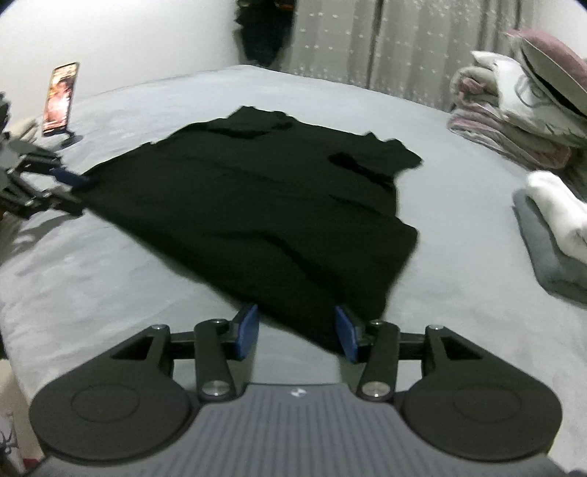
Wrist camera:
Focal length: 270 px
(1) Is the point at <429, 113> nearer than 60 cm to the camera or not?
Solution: no
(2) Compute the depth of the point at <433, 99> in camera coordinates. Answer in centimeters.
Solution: 184.9
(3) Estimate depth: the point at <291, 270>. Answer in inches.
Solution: 7.2
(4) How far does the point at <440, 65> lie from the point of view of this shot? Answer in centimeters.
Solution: 165.7
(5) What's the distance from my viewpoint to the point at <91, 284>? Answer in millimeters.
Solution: 156
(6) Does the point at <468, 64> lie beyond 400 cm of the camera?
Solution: no
